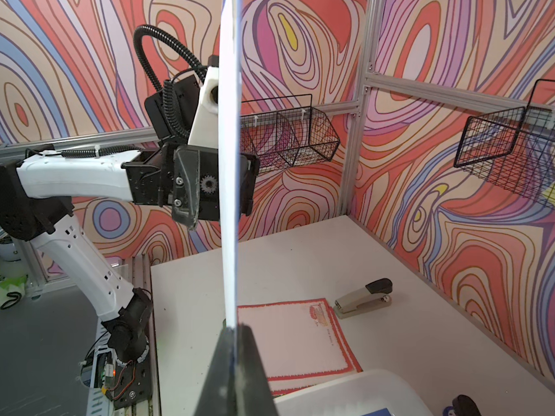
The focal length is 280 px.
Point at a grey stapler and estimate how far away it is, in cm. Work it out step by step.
Location: (365, 299)
Opposite edges: (334, 309), (392, 289)
Size in pixels = sqrt((392 - 334)^2 + (309 - 289)^2) = 61 px
Actual size: about 15.2 cm
Distance = focal length * actual size / size in pixels = 280 * 15.2 / 61 = 69.8 cm
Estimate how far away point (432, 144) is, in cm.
73.6
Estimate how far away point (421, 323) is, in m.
0.664
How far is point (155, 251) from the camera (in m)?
0.910
